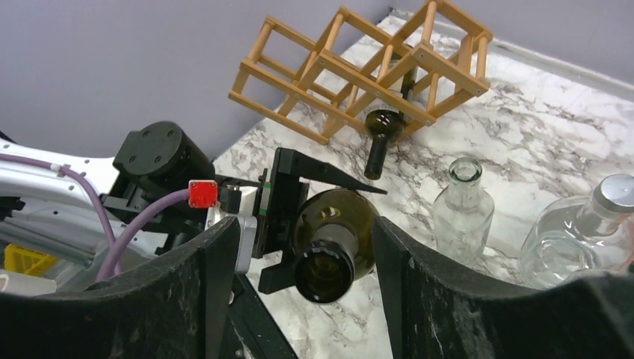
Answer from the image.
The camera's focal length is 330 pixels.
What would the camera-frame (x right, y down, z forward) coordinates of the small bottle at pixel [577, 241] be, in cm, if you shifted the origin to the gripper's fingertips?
[27.9, 4.4, 19.0]
